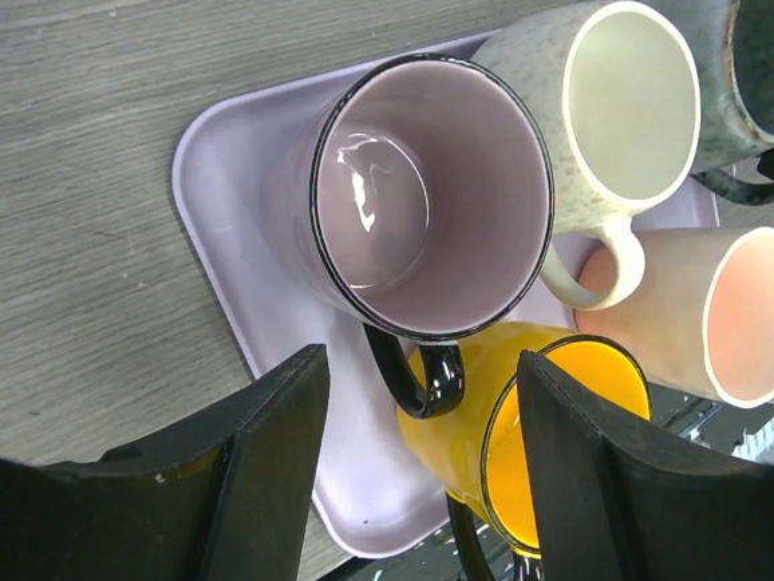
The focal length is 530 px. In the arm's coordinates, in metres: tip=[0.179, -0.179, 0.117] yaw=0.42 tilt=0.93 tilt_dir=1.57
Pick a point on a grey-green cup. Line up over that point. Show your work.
Grey-green cup: pixel (751, 27)
Spot straight below the gripper: (316, 322)
Gap right in the picture ≈ 0.194 m
Gap up in the picture ≈ 0.145 m
Picture right, in the arm's axes = (cos(yaw), sin(yaw)) = (cos(0.42), sin(0.42)) = (0.913, 0.408)
Picture up, in the arm's axes = (-sin(yaw), cos(yaw)) = (-0.408, 0.913)
Move = gap right × picture right + gap up × picture up = 0.194 × (0.913, 0.408) + 0.145 × (-0.408, 0.913) = (0.118, 0.212) m
Goal = tip + move = (0.179, -0.179) + (0.118, 0.212) = (0.297, 0.033) m
Length of the move = √(0.118² + 0.212²) = 0.243 m
Lined up already (within 0.02 m)? 0.243 ≥ 0.02, so no
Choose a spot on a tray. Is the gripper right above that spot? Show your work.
Tray: pixel (379, 502)
Spot straight below the gripper: (316, 322)
Gap right in the picture ≈ 0.033 m
Gap up in the picture ≈ -0.093 m
Picture right, in the arm's axes = (cos(yaw), sin(yaw)) = (cos(0.42), sin(0.42)) = (0.913, 0.408)
Picture up, in the arm's axes = (-sin(yaw), cos(yaw)) = (-0.408, 0.913)
Move = gap right × picture right + gap up × picture up = 0.033 × (0.913, 0.408) + (-0.093) × (-0.408, 0.913) = (0.068, -0.071) m
Goal = tip + move = (0.179, -0.179) + (0.068, -0.071) = (0.247, -0.250) m
Length of the move = √(0.068² + (-0.071)²) = 0.098 m
Lined up (within 0.02 m)? 0.098 ≥ 0.02, so no
